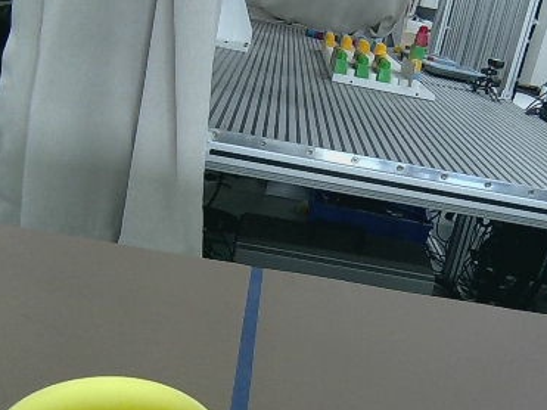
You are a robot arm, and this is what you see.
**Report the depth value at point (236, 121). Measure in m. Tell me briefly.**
1.25 metres.

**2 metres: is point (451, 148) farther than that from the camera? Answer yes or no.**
no

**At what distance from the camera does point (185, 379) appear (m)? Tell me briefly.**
Depth: 0.43 metres.

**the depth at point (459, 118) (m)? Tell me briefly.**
1.73 metres or so.

